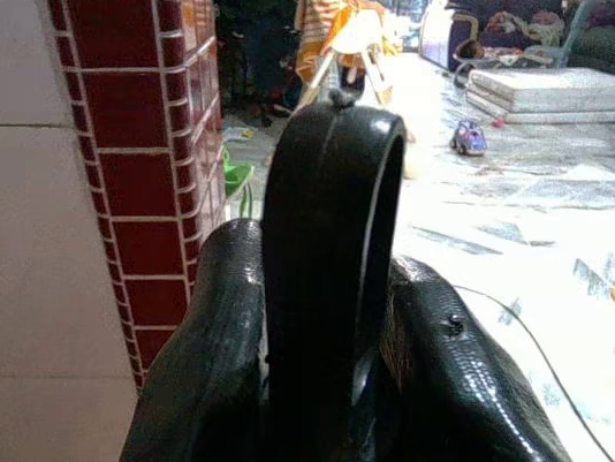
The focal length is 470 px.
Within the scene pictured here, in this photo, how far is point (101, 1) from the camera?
241 mm

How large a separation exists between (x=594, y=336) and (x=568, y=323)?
0.212ft

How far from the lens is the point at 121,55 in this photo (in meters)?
0.26

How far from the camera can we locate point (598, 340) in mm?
1184

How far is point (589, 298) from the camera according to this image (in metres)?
1.32

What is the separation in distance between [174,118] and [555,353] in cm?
115.1

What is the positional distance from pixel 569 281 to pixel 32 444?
1.40m

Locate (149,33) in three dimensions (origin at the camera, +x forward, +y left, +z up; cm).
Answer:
(25.4, 8.7, 10.8)

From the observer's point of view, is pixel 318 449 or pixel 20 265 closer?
pixel 318 449

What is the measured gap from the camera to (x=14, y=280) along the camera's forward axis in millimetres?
341

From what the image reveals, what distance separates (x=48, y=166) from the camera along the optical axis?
0.29m

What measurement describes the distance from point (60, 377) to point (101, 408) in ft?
0.17

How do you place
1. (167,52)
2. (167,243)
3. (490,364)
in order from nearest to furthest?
(490,364), (167,52), (167,243)

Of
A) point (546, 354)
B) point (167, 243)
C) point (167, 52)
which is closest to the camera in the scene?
point (167, 52)

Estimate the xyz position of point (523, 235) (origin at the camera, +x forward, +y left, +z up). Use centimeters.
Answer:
(161.0, -73.1, -1.6)

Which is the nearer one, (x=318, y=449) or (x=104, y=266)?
(x=318, y=449)

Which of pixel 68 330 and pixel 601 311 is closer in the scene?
pixel 68 330

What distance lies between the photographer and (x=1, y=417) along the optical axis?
431 mm

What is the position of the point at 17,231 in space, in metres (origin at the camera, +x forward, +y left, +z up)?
(0.317, 0.203, 0.000)

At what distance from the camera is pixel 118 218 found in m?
0.31

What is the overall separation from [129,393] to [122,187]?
0.21 m

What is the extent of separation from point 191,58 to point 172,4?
0.150 feet

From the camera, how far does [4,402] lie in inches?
16.46
